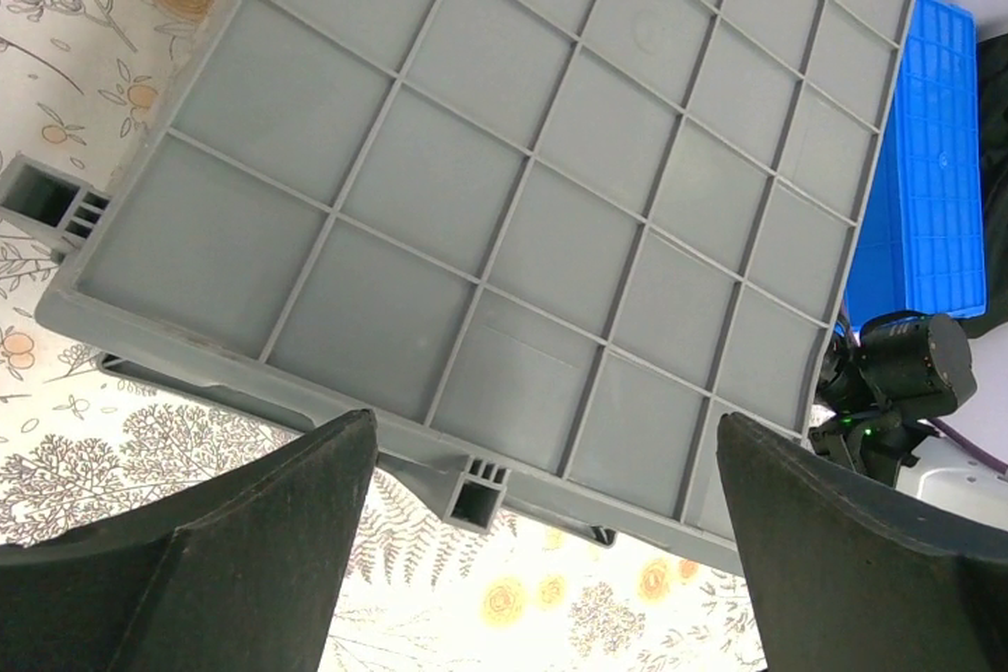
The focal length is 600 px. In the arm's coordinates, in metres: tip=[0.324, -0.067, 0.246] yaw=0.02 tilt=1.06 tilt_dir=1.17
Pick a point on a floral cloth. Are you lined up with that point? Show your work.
Floral cloth: at (84, 444)
Going straight down, the gripper lands at: (432, 404)
Error right in the picture ≈ -0.102 m
Error up in the picture ≈ -0.025 m
Picture right, in the arm's axes = (cos(yaw), sin(yaw)) = (cos(0.02), sin(0.02)) = (1.000, 0.020)
Picture up, in the arm's axes = (-sin(yaw), cos(yaw)) = (-0.020, 1.000)
Move = error right × picture right + error up × picture up = -0.102 × (1.000, 0.020) + (-0.025) × (-0.020, 1.000) = (-0.101, -0.027) m
Goal = tip + move = (0.324, -0.067) + (-0.101, -0.027) = (0.223, -0.094) m
Distance to move = √((-0.101)² + (-0.027)²) = 0.105 m
Lined up (within 0.02 m)? 0.105 ≥ 0.02, so no
